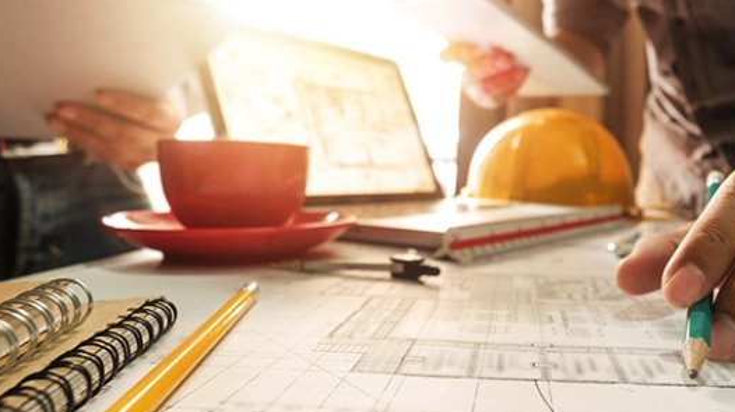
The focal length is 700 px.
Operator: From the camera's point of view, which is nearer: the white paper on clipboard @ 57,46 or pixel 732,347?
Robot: Pixel 732,347
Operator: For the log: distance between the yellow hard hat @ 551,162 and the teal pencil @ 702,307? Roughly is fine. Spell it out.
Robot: Fifty-four centimetres
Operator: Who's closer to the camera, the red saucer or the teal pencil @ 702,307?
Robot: The teal pencil
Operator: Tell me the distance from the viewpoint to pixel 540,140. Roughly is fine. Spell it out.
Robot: Eighty-eight centimetres
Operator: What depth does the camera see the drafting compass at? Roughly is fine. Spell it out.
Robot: Forty-six centimetres
